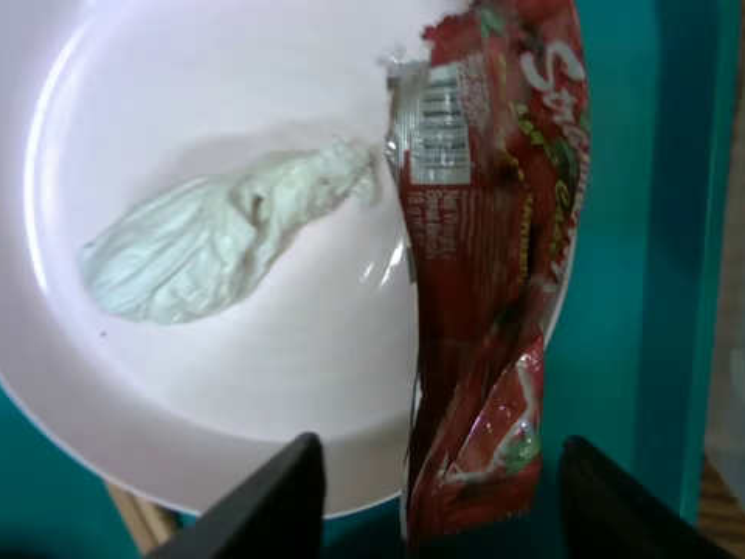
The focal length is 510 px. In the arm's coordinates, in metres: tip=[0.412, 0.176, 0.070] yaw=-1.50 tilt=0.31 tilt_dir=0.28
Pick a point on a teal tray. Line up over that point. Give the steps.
Teal tray: at (632, 343)
Spot straight below the gripper: (454, 357)
Gap right in the image: about 0.057 m
Gap up in the image: about 0.006 m
Image right, in the arm's axes = (cos(yaw), sin(yaw)) = (cos(-1.50), sin(-1.50)) = (0.071, -0.997)
Image up, in the arm's axes = (-sin(yaw), cos(yaw)) = (0.997, 0.071)
Move = gap right * image right + gap up * image up = 0.057 * (0.071, -0.997) + 0.006 * (0.997, 0.071) = (0.010, -0.056) m
New position = tip + move = (0.412, 0.176) + (0.010, -0.056) = (0.422, 0.120) m
Distance to move = sqrt(0.010^2 + (-0.056)^2) = 0.057 m
Already lined up (within 0.02 m)? 0.057 >= 0.02, so no
